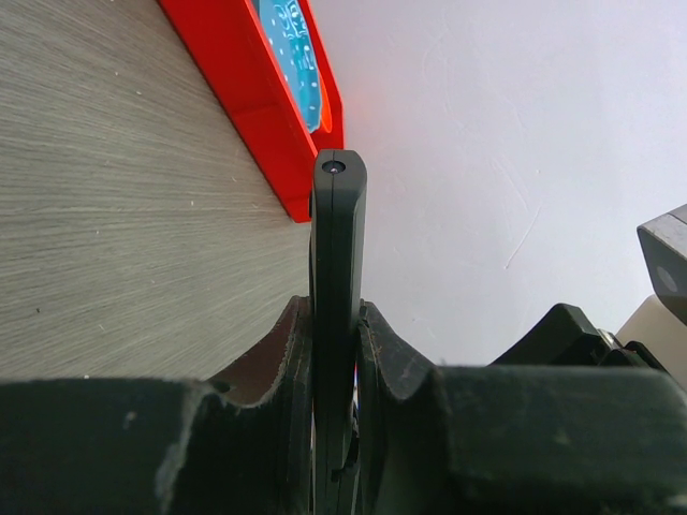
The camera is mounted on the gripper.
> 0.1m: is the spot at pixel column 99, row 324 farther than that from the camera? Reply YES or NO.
YES.
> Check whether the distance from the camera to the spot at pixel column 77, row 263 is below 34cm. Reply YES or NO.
YES.
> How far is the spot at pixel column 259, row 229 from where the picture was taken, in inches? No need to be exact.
19in.
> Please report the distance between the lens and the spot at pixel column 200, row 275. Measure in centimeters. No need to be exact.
34cm.
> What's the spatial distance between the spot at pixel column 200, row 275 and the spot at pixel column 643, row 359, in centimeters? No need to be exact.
30cm.
